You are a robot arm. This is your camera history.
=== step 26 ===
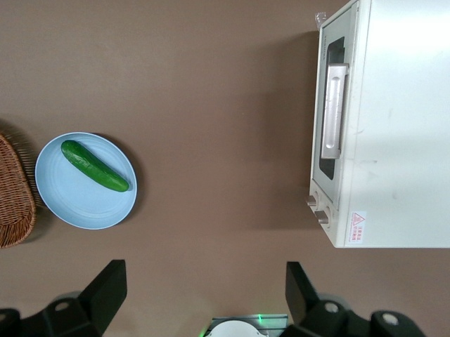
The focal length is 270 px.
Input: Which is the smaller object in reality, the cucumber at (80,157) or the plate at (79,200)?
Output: cucumber
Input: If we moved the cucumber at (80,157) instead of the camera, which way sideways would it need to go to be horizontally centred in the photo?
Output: right
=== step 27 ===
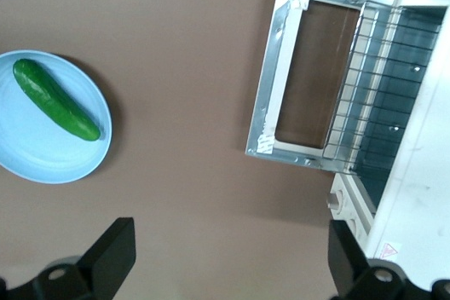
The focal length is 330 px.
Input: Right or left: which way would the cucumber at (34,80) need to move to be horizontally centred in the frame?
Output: right
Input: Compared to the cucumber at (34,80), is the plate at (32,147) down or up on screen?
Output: down
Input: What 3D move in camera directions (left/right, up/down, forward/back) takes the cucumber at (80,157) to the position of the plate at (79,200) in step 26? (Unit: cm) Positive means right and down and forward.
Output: [-4, +10, +6]
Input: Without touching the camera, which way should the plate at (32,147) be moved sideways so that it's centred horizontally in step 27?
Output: right
